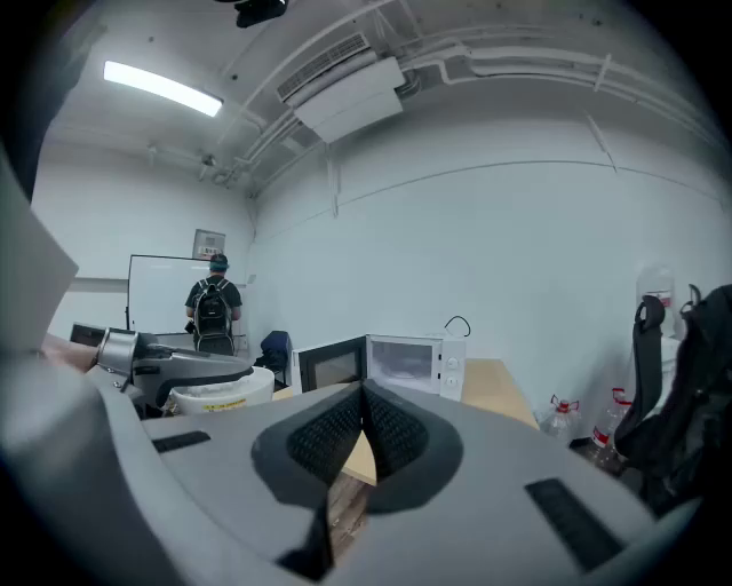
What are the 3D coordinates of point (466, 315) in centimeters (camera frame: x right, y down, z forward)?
(63.9, 13.5, 101.5)

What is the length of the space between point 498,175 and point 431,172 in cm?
49.5

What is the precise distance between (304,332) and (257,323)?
1003mm

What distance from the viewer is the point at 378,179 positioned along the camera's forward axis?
136.0 cm

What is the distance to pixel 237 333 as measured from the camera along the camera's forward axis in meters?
2.094

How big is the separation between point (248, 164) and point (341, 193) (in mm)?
1522

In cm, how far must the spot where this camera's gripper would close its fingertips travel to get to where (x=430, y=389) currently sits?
63.6

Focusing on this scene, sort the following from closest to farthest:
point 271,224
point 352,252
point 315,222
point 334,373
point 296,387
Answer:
point 296,387
point 334,373
point 352,252
point 315,222
point 271,224

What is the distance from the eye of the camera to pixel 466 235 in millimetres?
1024

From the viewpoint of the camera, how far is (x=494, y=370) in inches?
29.75

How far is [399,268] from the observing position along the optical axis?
1240 mm

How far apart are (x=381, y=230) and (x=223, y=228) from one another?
7.588ft

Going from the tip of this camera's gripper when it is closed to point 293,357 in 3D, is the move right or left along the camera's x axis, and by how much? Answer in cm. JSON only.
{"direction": "left", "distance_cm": 21.5}

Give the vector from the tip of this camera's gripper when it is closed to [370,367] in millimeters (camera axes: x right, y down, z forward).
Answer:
(22, 272, 620)

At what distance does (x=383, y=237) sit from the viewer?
51.61 inches

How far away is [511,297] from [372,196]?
51.55 inches

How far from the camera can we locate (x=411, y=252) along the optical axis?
1205 millimetres

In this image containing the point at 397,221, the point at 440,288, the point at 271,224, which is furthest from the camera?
the point at 271,224

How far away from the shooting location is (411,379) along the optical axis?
2.171 feet

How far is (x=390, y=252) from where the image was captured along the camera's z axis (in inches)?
50.40

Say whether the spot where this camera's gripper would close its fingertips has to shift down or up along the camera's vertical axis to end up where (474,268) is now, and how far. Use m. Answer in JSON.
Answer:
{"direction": "up", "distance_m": 0.220}

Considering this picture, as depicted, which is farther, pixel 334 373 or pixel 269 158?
pixel 269 158

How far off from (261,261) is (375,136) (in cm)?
209.1

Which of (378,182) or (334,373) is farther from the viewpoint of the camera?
(378,182)

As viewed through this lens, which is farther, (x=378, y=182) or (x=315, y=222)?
(x=315, y=222)

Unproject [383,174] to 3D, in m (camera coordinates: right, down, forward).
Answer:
(0.151, -1.053, 1.335)

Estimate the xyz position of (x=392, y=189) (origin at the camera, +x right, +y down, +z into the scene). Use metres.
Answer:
(0.218, -0.867, 1.289)
